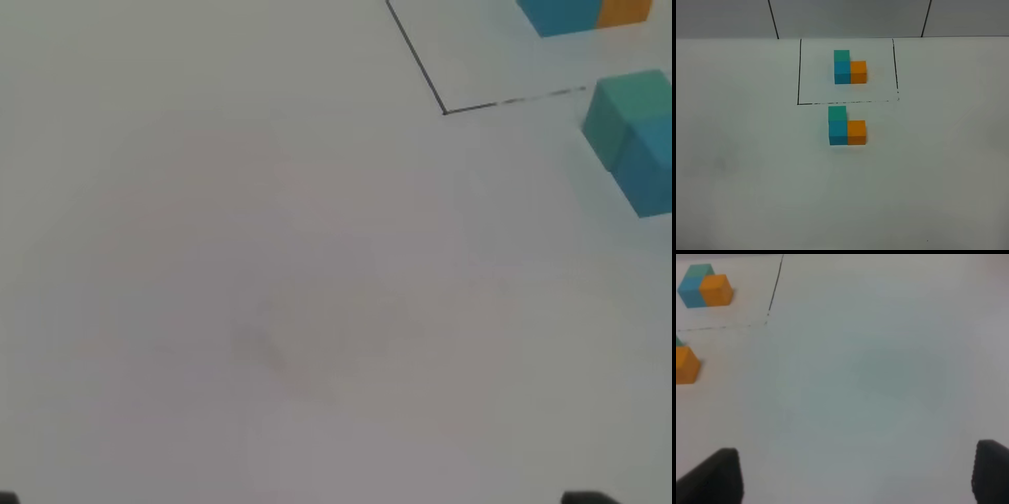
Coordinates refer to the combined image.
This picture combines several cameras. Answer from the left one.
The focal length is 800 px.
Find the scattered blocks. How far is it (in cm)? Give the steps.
Location: (646, 140)
Endpoints: (637, 73), (637, 213)
Apparent size = 213 − 73 = 140 px
True size ≈ 8.7 cm
Distance from the camera = focal length × true size ÷ apparent size = 800 × 8.7 ÷ 140 = 49.7 cm
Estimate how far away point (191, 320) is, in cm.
43.2
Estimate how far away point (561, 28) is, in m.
0.58
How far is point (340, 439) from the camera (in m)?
0.39
